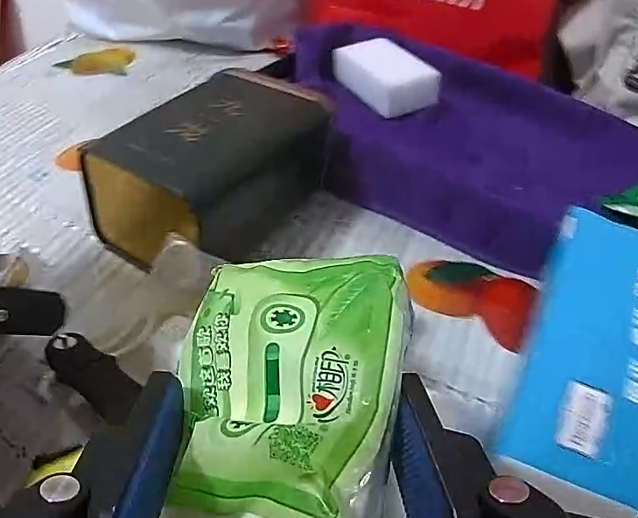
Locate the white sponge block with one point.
(388, 79)

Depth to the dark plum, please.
I can't spot any dark plum.

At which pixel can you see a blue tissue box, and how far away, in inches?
(615, 363), 6.8 inches

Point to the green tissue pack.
(300, 407)

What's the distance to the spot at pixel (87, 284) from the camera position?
10.1 inches.

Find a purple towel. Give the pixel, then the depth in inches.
(493, 153), 15.2 inches

